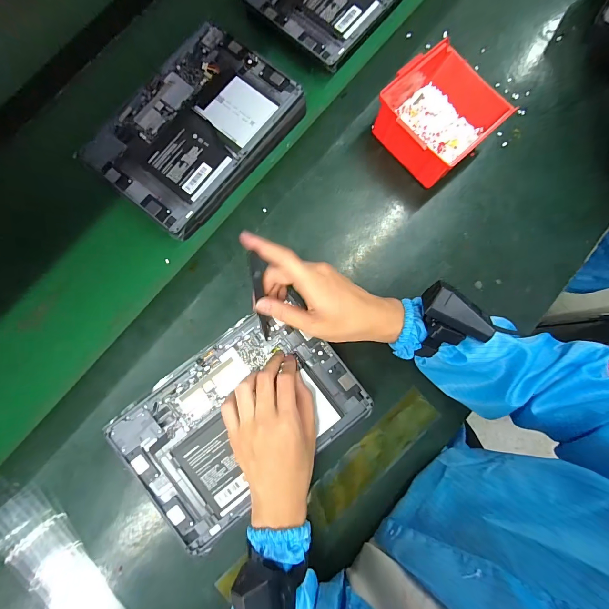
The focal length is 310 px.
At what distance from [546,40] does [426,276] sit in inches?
15.68

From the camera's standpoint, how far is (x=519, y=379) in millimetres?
306

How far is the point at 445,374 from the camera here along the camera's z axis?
0.361 metres

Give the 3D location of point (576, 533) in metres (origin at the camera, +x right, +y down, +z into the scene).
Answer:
(0.184, 0.155, 0.211)

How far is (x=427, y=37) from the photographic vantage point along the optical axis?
17.68 inches

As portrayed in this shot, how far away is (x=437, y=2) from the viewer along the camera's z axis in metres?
0.446

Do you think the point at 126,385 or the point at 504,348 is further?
the point at 126,385

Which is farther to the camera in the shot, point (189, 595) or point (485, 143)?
point (485, 143)

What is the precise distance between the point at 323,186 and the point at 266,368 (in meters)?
0.248

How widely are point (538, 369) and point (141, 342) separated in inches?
17.06

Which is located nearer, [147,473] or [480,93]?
[147,473]

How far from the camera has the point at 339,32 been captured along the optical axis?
1.409 feet

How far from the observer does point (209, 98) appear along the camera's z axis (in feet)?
1.356

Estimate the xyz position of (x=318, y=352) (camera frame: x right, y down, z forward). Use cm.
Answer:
(1.6, 5.6, 36.3)

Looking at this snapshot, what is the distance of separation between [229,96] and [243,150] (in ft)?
0.274

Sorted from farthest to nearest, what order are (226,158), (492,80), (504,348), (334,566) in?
(492,80) > (226,158) > (334,566) > (504,348)

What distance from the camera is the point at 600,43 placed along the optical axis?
42.6 centimetres

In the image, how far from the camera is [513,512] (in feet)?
0.834

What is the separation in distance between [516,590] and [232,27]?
0.645 m

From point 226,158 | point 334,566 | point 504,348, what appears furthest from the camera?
point 226,158

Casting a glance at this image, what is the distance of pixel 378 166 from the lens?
0.420m

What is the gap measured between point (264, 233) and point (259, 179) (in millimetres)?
74

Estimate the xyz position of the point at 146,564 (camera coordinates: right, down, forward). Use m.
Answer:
(-0.180, 0.297, 0.357)
